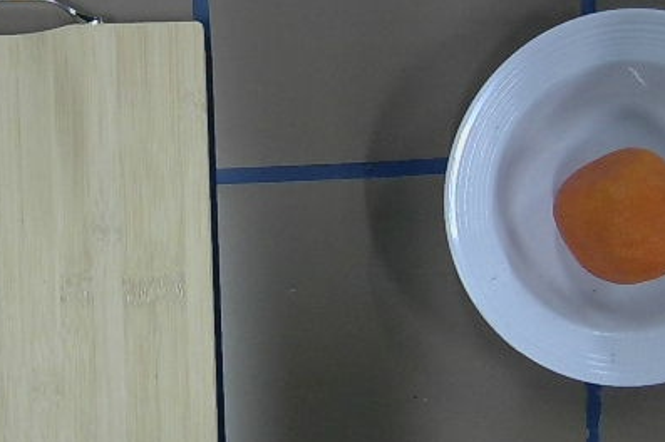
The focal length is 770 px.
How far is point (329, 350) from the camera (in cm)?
49.0
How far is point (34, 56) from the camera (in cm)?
46.3
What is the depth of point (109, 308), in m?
0.472
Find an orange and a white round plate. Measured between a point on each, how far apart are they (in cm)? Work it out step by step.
Orange: at (625, 210), depth ≈ 42.1 cm
White round plate: at (659, 81), depth ≈ 46.3 cm
Offset in the image plane ≈ 8.7 cm
Depth offset = 46.3 - 42.1 = 4.2 cm
Distance = √(offset in the image plane² + depth offset²) = √(8.7² + 4.2²) = 9.7 cm
